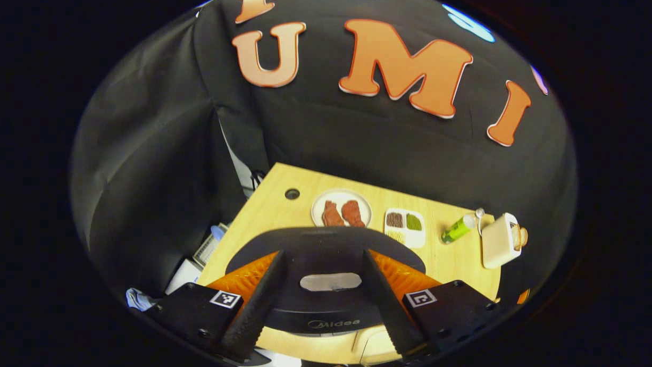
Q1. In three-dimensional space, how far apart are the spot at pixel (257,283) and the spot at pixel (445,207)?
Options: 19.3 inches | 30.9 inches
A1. 30.9 inches

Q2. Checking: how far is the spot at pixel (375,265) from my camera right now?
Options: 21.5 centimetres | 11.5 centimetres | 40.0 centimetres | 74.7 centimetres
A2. 11.5 centimetres

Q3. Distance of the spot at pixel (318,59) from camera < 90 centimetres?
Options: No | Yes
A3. Yes

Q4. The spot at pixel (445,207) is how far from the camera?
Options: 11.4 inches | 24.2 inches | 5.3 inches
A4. 24.2 inches

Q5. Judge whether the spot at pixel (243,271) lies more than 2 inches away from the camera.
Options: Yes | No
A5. Yes

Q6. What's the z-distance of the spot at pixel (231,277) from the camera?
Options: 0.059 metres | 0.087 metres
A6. 0.087 metres

